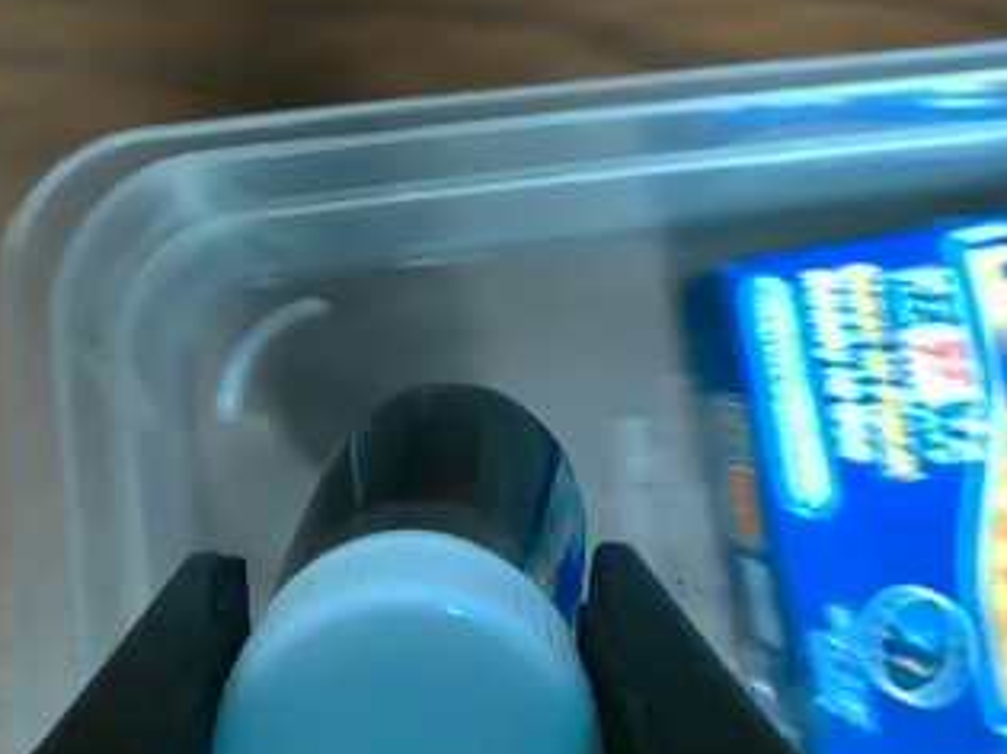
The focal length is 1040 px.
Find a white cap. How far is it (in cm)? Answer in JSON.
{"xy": [410, 691], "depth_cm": 7.4}
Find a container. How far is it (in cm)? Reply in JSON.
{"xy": [276, 266], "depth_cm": 22.5}
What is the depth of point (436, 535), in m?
0.081
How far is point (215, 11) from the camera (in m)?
0.231
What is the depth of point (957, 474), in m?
0.196
